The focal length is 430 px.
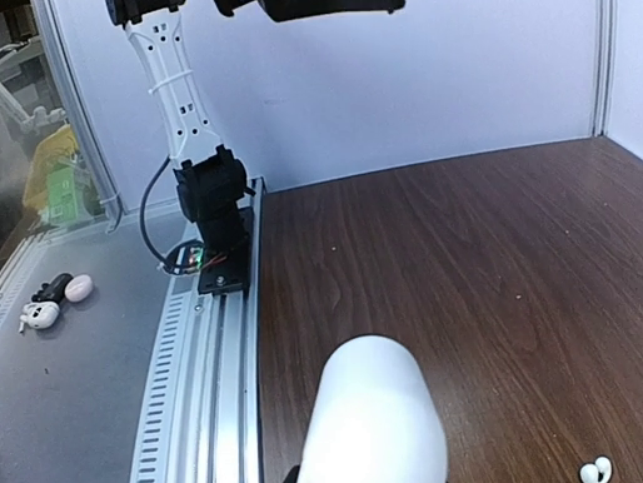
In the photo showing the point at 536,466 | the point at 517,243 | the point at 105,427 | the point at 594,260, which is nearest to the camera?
the point at 536,466

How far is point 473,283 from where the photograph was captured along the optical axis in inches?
18.01

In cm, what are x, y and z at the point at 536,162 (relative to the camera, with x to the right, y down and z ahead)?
(37.2, -14.3, 66.8)

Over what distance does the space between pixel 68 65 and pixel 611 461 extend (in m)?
0.908

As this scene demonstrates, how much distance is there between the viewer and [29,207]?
85.1 centimetres

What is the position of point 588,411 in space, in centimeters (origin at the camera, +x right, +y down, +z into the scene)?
(23.0, 14.6, 29.6)

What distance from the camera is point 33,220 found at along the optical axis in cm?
86.2

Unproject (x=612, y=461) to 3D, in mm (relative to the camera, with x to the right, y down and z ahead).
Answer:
(231, 176, 252)

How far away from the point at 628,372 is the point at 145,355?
51.5cm

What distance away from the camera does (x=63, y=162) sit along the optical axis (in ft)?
2.519

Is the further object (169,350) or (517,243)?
(517,243)

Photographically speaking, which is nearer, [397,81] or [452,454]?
[452,454]

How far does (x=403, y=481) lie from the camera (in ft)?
0.168

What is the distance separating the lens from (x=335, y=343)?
0.426m

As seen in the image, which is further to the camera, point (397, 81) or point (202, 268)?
point (397, 81)

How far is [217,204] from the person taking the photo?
0.530 meters

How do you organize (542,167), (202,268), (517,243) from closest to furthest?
(517,243)
(202,268)
(542,167)

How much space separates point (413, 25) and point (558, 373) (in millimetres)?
583

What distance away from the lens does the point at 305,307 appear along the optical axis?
1.569ft

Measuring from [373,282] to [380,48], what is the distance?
0.415 meters

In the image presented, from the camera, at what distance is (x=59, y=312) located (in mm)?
560

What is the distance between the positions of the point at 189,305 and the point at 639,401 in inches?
20.08

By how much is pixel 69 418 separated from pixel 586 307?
0.584m
